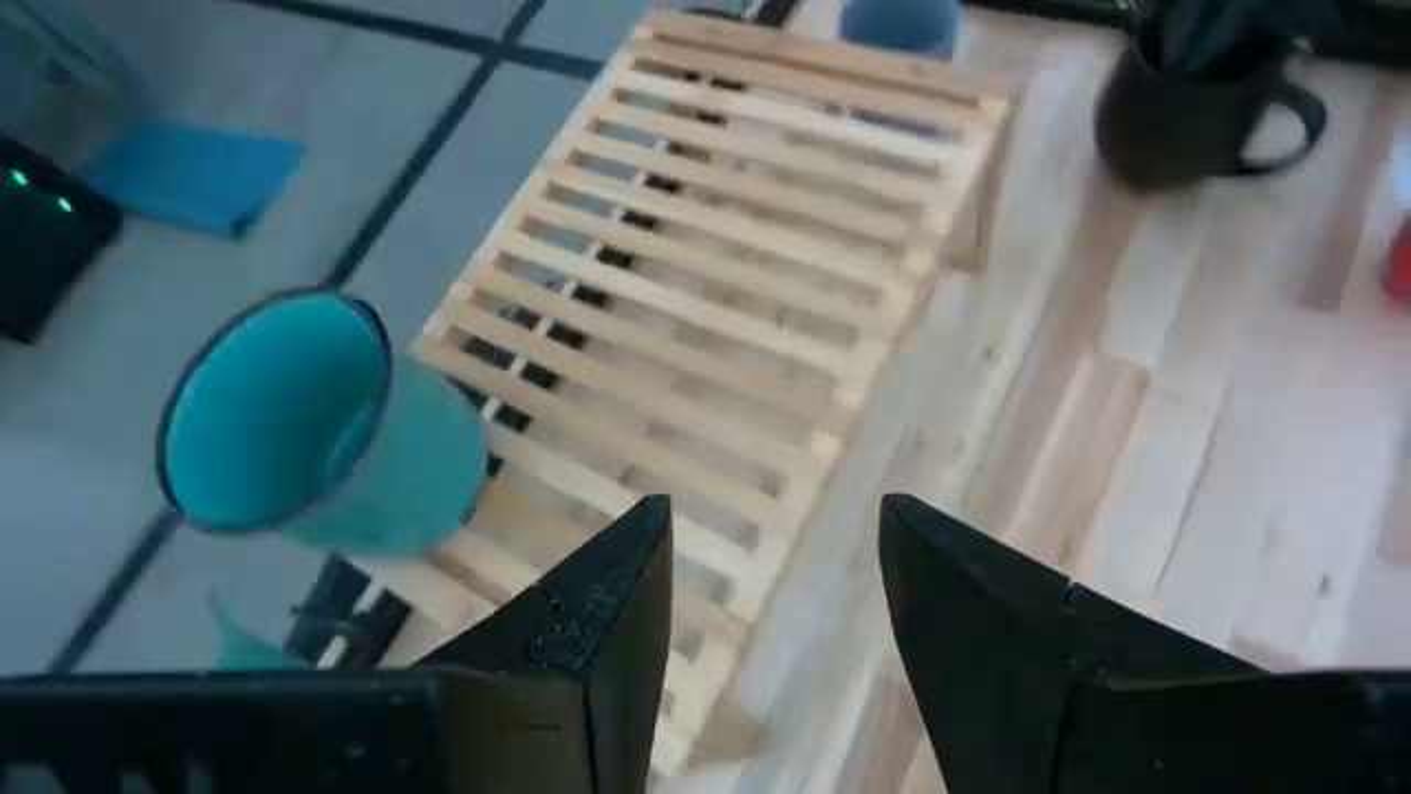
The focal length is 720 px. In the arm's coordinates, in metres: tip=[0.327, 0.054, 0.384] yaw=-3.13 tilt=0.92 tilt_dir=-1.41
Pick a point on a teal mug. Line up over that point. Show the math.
Teal mug: pixel (320, 422)
Where the gripper would land: (853, 770)
Gap right in the image ≈ -0.230 m
Gap up in the image ≈ 0.131 m
Image right, in the arm's axes = (cos(yaw), sin(yaw)) = (cos(-3.13), sin(-3.13)) = (-1.000, -0.012)
Image up, in the arm's axes = (-sin(yaw), cos(yaw)) = (0.012, -1.000)
Move = gap right · image right + gap up · image up = -0.230 · (-1.000, -0.012) + 0.131 · (0.012, -1.000) = (0.232, -0.128) m
Goal = tip + move = (0.327, 0.054) + (0.232, -0.128) = (0.559, -0.074) m
Length of the move = √(0.232² + (-0.128)²) = 0.265 m
Lined up to begin with (within 0.02 m)? 0.265 ≥ 0.02, so no
